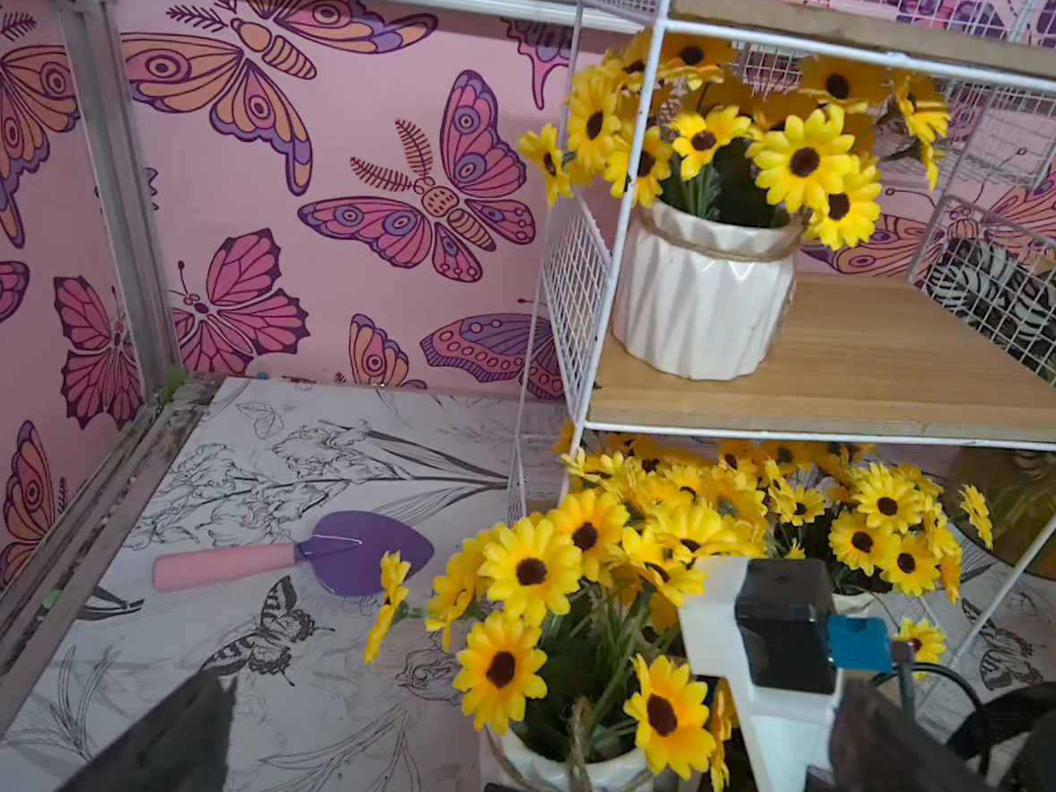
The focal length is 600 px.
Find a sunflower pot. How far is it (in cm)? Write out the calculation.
Position in the image: (706, 279)
Endpoints: (688, 378), (716, 222)
Size in pixels = √((716 − 688)² + (378 − 222)²) = 158 px
Real size ≈ 7.8 cm
Distance = focal length × real size ÷ size in pixels = 600 × 7.8 ÷ 158 = 29.6 cm
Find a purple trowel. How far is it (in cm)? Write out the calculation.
Position in the image: (347, 545)
Endpoints: (178, 554), (432, 554)
Size in pixels = 432 − 178 = 254 px
Real size ≈ 19.5 cm
Distance = focal length × real size ÷ size in pixels = 600 × 19.5 ÷ 254 = 46.1 cm
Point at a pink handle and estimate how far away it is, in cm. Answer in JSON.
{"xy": [197, 567], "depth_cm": 46.5}
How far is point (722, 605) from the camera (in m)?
0.19
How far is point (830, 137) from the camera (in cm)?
25.2
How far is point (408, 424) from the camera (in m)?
0.67
